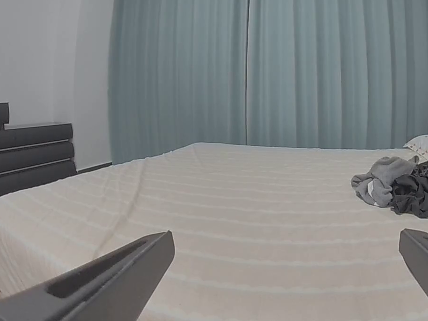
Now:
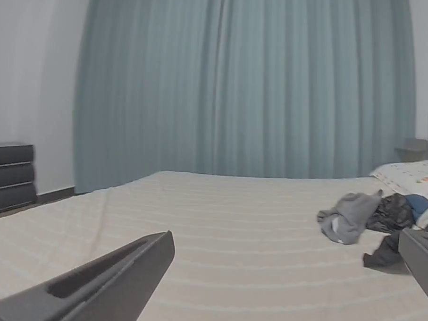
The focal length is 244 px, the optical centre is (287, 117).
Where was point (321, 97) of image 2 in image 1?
[353, 67]
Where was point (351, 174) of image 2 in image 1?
[385, 144]
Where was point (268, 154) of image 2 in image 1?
[301, 125]
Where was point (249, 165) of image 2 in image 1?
[282, 136]
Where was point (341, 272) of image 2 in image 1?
[377, 231]
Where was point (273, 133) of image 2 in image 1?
[306, 104]
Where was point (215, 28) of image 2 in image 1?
[244, 1]
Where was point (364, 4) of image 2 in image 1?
out of view
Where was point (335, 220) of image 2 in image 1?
[370, 183]
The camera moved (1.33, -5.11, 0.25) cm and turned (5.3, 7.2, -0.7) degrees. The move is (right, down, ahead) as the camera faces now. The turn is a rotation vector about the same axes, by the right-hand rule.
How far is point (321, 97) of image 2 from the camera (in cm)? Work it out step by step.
In image 1: (353, 67)
Lens distortion: small
Corrected for the turn = (353, 67) rotated by (-5.3, -7.2, 0.7) degrees = (321, 92)
Shift in y = 92 − 97 = -5 px, too small to triangulate
Depth ≈ 195.4 cm
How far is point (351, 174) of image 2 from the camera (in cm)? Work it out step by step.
In image 1: (385, 144)
Lens distortion: too large to triangulate
Depth ≈ 191.6 cm
